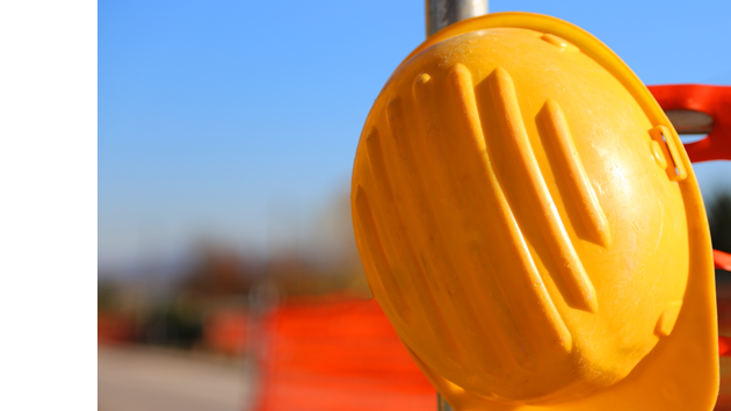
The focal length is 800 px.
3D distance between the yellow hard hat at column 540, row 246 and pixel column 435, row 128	8.7 centimeters
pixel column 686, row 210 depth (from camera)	47.2 centimeters
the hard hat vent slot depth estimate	46.9 centimeters
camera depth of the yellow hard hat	42.8 centimeters
